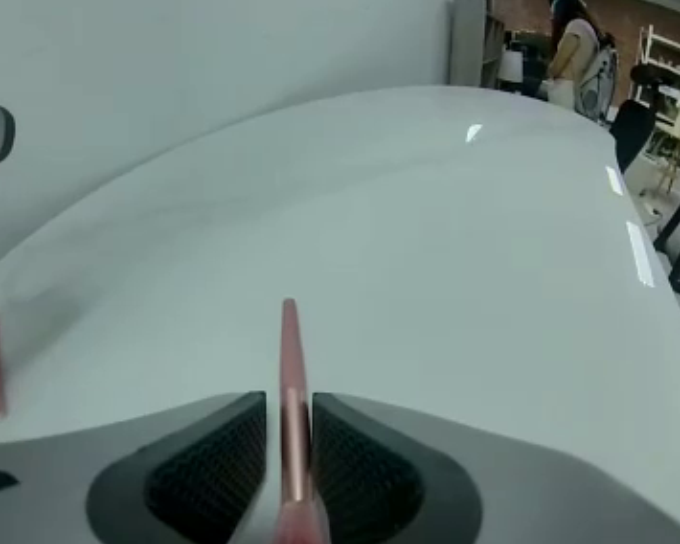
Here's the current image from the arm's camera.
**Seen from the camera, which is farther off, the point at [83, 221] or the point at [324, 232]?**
the point at [83, 221]

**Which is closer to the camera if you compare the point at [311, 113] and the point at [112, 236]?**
the point at [112, 236]

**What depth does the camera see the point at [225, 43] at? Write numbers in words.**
three hundred thirty-five millimetres

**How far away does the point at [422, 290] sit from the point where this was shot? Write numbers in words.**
one hundred sixty-five millimetres

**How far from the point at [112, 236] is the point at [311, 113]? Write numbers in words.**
three hundred sixty-four millimetres

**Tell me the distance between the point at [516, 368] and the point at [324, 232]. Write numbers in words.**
one hundred forty millimetres

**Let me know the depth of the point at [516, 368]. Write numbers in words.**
one hundred forty-two millimetres

